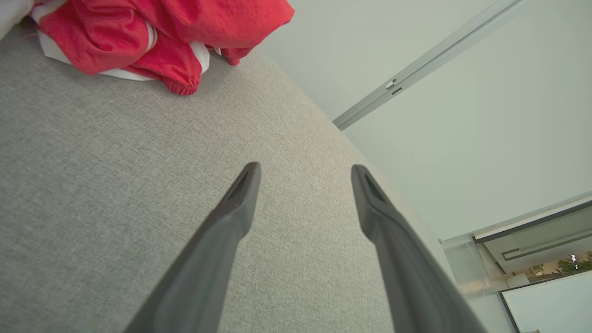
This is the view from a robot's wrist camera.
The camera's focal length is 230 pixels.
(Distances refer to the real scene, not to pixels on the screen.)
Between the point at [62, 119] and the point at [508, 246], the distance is 191.3 inches.
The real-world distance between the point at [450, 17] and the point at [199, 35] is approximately 27.2 inches.
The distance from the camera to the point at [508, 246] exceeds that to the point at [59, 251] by 126.0 inches.
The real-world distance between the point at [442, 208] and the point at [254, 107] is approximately 43.6 inches.
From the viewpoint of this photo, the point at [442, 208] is 41.0 inches away.
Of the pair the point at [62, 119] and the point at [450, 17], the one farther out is the point at [450, 17].
